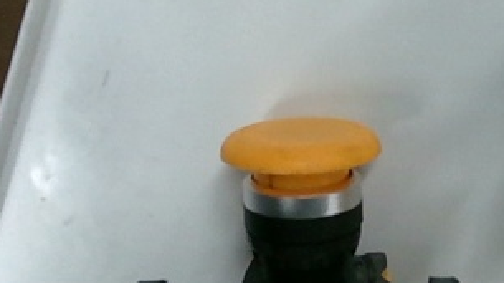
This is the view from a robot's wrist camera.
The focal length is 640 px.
depth from camera for the yellow button at pixel 299,156
In centimeters, please. Reply in plain English.

From the lens, the yellow button at pixel 299,156 is about 14.7 cm away.

Can u tell how long the yellow button at pixel 299,156 is
In centimeters, please. Reply in plain English.

Measured along its longest side, the yellow button at pixel 299,156 is about 3.7 cm.

